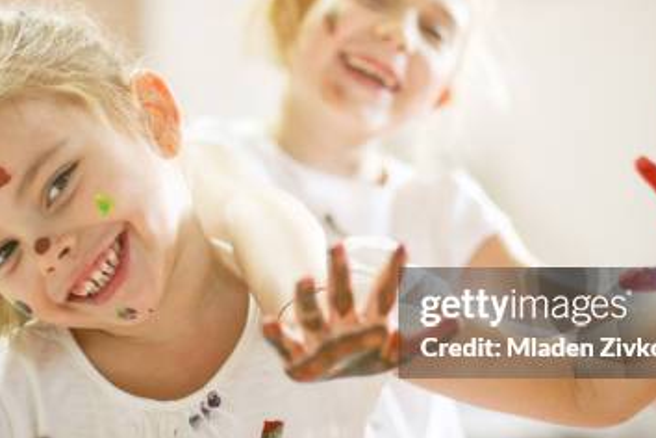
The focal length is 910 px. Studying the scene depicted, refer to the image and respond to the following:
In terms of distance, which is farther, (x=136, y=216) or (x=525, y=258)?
(x=525, y=258)

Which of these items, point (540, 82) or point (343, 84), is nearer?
point (343, 84)

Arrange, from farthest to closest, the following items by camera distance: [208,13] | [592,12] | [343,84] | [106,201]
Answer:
[592,12] > [208,13] > [343,84] > [106,201]

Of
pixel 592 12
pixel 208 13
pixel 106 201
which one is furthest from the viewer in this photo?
pixel 592 12

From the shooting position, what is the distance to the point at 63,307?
478 millimetres

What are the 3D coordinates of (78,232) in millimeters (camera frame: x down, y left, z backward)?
(7, 129, -466)

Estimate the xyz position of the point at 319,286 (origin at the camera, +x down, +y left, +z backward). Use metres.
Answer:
(0.04, 0.00, -0.48)

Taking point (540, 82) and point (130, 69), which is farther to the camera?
point (540, 82)

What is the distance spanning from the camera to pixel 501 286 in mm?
582

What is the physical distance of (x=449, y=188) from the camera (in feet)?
2.21

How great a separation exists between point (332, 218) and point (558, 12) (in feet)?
3.36

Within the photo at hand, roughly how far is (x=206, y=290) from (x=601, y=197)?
1.27 m

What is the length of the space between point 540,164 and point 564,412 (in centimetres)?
142

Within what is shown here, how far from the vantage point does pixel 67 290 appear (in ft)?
1.54

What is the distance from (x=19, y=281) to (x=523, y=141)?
1580mm

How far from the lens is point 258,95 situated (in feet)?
3.28

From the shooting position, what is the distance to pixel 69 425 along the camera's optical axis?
510mm

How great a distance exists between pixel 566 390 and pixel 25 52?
35 cm

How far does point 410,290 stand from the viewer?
1.63 feet

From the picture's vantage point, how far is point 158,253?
1.63ft

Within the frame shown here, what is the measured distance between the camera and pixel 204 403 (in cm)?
52

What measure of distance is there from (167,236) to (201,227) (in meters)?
0.05

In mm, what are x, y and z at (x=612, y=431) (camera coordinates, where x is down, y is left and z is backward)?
(479, -642, -2083)
